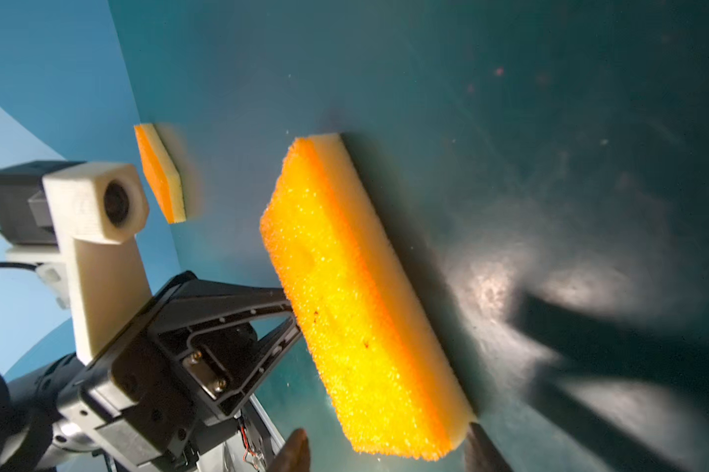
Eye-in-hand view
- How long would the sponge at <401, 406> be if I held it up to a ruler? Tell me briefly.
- 4.6 in or so.
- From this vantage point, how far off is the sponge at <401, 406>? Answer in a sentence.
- The depth is 4.6 in.
